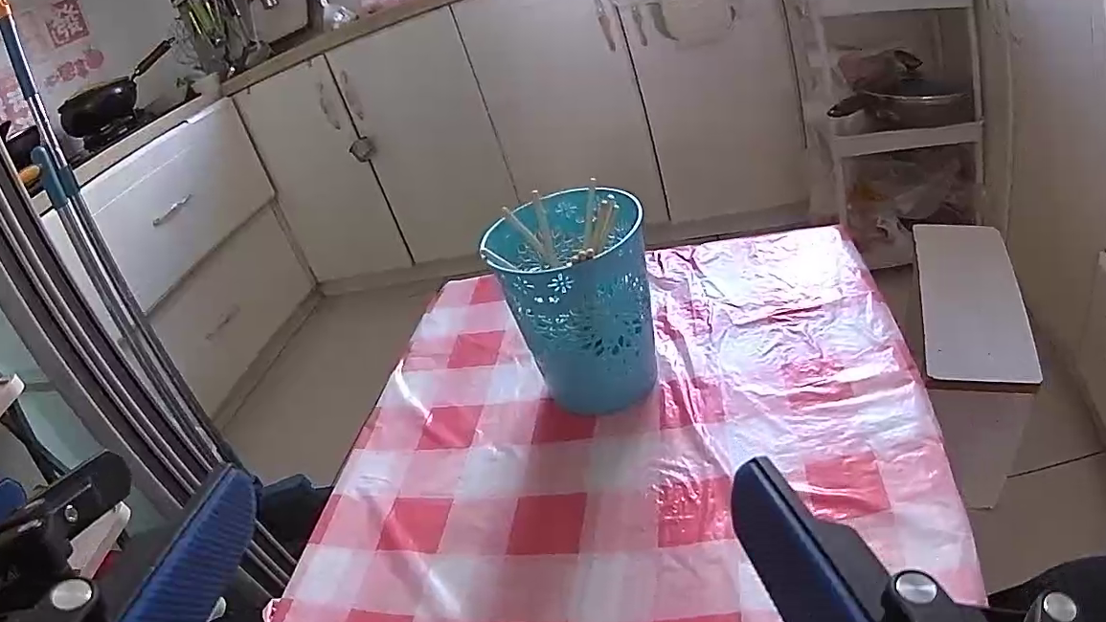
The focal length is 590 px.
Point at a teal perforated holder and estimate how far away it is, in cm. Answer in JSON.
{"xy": [581, 306], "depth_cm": 42.1}
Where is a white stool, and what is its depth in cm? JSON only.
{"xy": [974, 325], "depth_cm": 58.2}
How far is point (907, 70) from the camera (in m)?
0.905
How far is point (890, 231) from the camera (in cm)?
102.2
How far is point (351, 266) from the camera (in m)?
1.784
